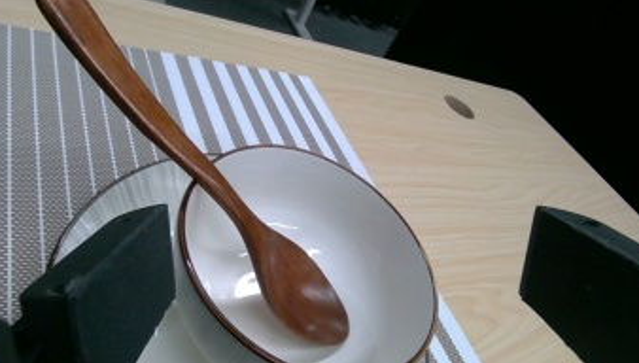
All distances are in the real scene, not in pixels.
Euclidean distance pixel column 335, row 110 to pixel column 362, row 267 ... 0.228 m
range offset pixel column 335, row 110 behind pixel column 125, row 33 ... 0.071 m
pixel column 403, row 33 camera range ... 1.729 m
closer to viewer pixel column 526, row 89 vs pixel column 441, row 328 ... Pixel column 441, row 328
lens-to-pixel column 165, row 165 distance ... 0.220 m
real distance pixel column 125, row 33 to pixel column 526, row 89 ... 1.624 m
